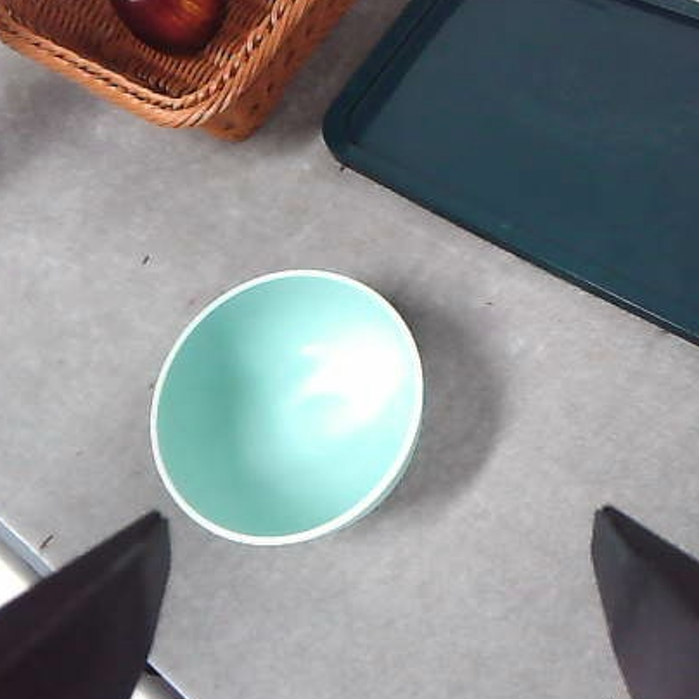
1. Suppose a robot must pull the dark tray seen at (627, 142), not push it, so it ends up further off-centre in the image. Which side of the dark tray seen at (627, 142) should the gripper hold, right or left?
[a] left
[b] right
b
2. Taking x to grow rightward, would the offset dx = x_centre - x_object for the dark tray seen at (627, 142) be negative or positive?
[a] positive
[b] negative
b
